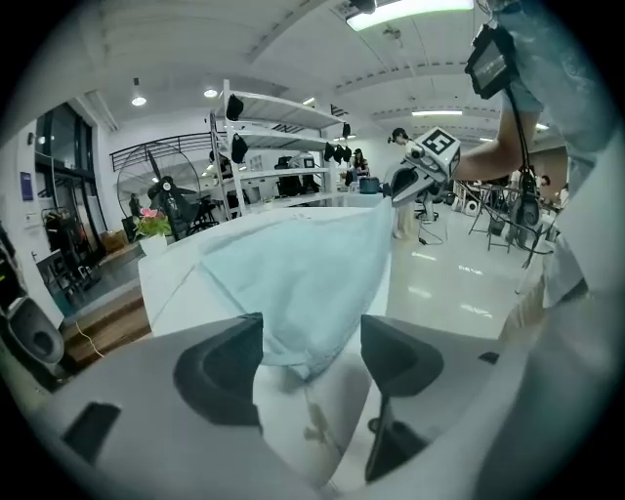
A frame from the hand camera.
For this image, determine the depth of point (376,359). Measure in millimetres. I'd estimate 66 millimetres.
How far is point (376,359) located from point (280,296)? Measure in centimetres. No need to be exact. I get 13 centimetres.
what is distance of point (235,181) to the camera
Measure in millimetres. Point (235,181) sits about 1199 millimetres away.
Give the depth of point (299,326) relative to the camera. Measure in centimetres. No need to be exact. Roughly 13 centimetres.
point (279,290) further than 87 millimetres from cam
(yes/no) Yes
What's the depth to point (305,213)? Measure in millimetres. It's roughly 610 millimetres from the lens.
